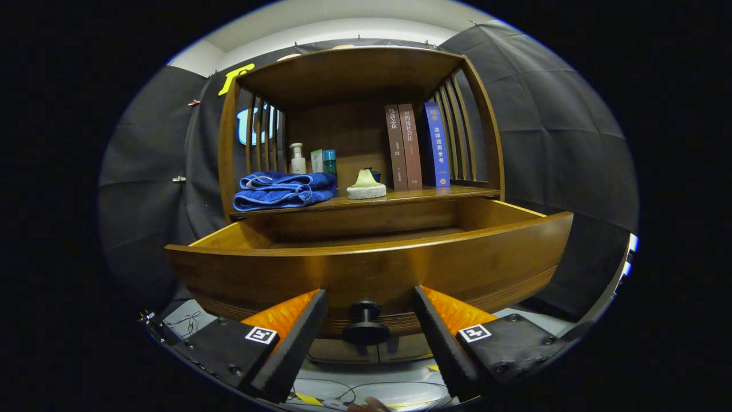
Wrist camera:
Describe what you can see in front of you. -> A brown wooden cabinet stands in front of you with its drawer pulled open, and your two gripper fingers reach toward the drawer's dark knob. The shelf above holds folded fabric, a few small bottles or containers, a pale object and some upright books. Dark cloth hangs around the cabinet.
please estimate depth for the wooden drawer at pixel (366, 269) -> roughly 13.4 centimeters
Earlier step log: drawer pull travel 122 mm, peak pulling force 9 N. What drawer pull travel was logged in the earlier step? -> The logged drawer pull travel was 122 mm.
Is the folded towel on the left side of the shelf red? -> No, the folded towel on the left side of the shelf is blue.
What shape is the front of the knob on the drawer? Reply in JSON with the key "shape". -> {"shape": "round"}
